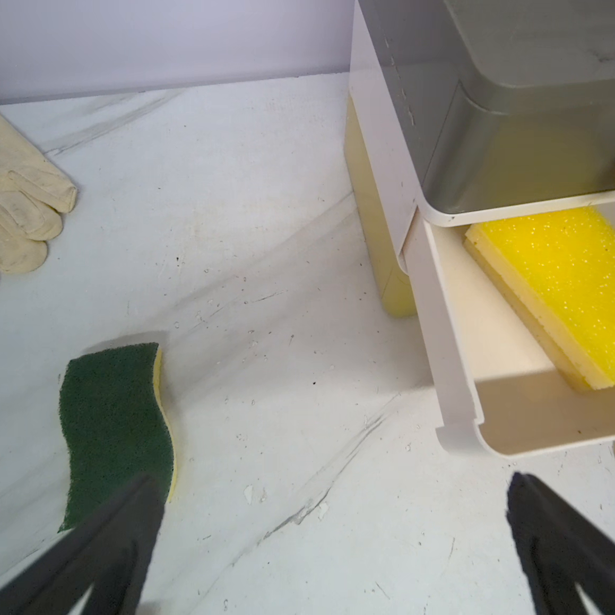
> Compared with the yellow sponge at <592, 300>, does the green scouring sponge at <115, 425> have more room between it and the photo's top edge?
A: no B: yes
B
> Would shifting the yellow sponge at <592, 300> a little to the left in the picture bring it closer to the green scouring sponge at <115, 425> there?
A: no B: yes
B
> With y growing downward, would a filter keeping objects whose y is greater than the y of the green scouring sponge at <115, 425> keep the yellow sponge at <592, 300>?
A: yes B: no
B
> A tool is carried from the yellow sponge at <592, 300> straight over to the green scouring sponge at <115, 425>. Does it head right or left in the picture?
A: right B: left
B
